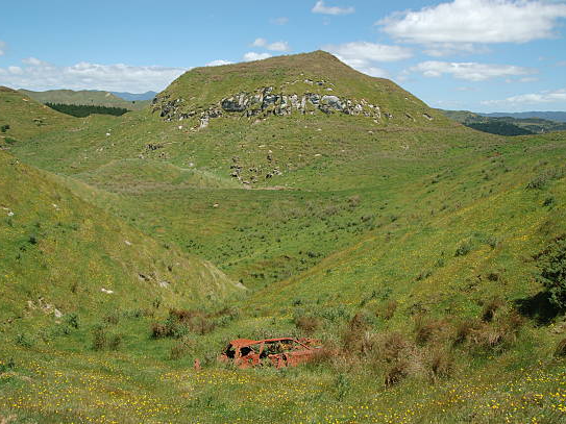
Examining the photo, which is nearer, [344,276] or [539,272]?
[539,272]

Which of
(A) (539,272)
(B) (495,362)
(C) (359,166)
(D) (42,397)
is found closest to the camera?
(D) (42,397)

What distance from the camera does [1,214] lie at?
69.6ft

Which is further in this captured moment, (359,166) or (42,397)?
(359,166)

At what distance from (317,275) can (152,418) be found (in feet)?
61.4

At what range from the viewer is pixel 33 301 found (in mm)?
17774

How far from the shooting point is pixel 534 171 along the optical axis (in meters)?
31.1

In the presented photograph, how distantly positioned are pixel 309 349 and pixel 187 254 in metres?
19.5

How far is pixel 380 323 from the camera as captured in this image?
16.3 metres

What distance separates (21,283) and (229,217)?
37.6 m

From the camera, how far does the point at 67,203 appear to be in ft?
86.9

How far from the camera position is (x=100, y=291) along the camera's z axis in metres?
21.6

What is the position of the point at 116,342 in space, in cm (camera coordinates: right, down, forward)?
(-731, 571, 1650)

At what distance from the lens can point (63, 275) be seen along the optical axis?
2037 centimetres

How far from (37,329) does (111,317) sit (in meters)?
3.46

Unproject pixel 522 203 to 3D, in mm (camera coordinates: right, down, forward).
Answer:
(14009, -487, 22585)

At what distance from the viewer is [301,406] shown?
10038 mm

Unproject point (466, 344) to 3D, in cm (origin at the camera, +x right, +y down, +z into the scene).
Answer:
(588, 425, 1234)

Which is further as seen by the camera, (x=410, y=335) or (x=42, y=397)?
(x=410, y=335)

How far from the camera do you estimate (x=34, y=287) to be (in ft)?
60.4

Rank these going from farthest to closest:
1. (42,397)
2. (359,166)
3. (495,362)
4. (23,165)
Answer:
(359,166) > (23,165) > (495,362) > (42,397)

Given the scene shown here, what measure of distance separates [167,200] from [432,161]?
4886 cm

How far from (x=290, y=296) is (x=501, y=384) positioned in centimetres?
1621
